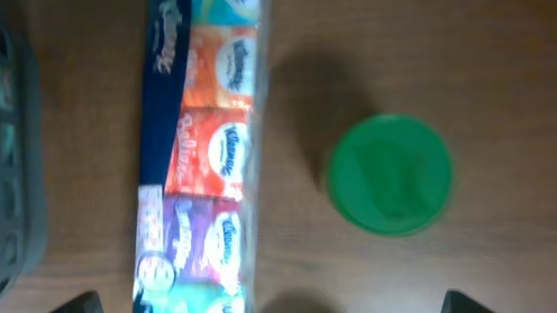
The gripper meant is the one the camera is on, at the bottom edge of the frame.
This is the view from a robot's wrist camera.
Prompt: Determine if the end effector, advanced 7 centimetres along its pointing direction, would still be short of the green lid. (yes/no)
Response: Yes

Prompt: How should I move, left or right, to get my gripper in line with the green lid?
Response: Right

